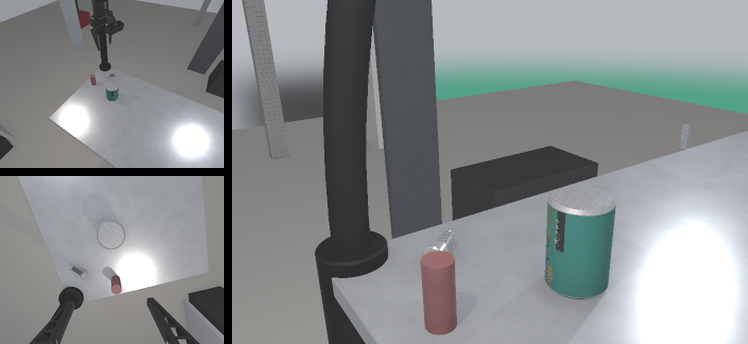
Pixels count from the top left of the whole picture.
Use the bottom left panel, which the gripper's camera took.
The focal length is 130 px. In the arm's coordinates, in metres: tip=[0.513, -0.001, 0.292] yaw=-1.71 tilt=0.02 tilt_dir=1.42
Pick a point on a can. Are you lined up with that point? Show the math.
Can: pixel (111, 235)
Where the gripper would land: (110, 244)
Error right in the picture ≈ 0.003 m
Error up in the picture ≈ 0.040 m
Picture right, in the arm's axes = (cos(yaw), sin(yaw)) = (cos(-1.71), sin(-1.71)) = (-0.139, -0.990)
Picture up, in the arm's axes = (-sin(yaw), cos(yaw)) = (0.990, -0.139)
Move = error right × picture right + error up × picture up = 0.003 × (-0.139, -0.990) + 0.040 × (0.990, -0.139) = (0.039, -0.009) m
New position = tip + move = (0.513, -0.001) + (0.039, -0.009) = (0.552, -0.010) m
Length of the move = √(0.039² + (-0.009)²) = 0.040 m
Lined up (within 0.02 m)? 0.040 ≥ 0.02, so no
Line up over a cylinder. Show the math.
Cylinder: pixel (116, 284)
Where the gripper would land: (110, 244)
Error right in the picture ≈ 0.014 m
Error up in the picture ≈ -0.116 m
Picture right, in the arm's axes = (cos(yaw), sin(yaw)) = (cos(-1.71), sin(-1.71)) = (-0.139, -0.990)
Picture up, in the arm's axes = (-sin(yaw), cos(yaw)) = (0.990, -0.139)
Move = error right × picture right + error up × picture up = 0.014 × (-0.139, -0.990) + (-0.116) × (0.990, -0.139) = (-0.117, 0.002) m
New position = tip + move = (0.513, -0.001) + (-0.117, 0.002) = (0.396, 0.001) m
Length of the move = √((-0.117)² + 0.002²) = 0.117 m
Lined up before the move (within 0.02 m)? 0.117 ≥ 0.02, so no
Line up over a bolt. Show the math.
Bolt: pixel (80, 273)
Where the gripper would land: (110, 244)
Error right in the picture ≈ -0.108 m
Error up in the picture ≈ -0.094 m
Picture right, in the arm's axes = (cos(yaw), sin(yaw)) = (cos(-1.71), sin(-1.71)) = (-0.139, -0.990)
Picture up, in the arm's axes = (-sin(yaw), cos(yaw)) = (0.990, -0.139)
Move = error right × picture right + error up × picture up = -0.108 × (-0.139, -0.990) + (-0.094) × (0.990, -0.139) = (-0.078, 0.120) m
New position = tip + move = (0.513, -0.001) + (-0.078, 0.120) = (0.435, 0.119) m
Length of the move = √((-0.078)² + 0.120²) = 0.143 m
Lined up before the move (within 0.02 m)? 0.143 ≥ 0.02, so no
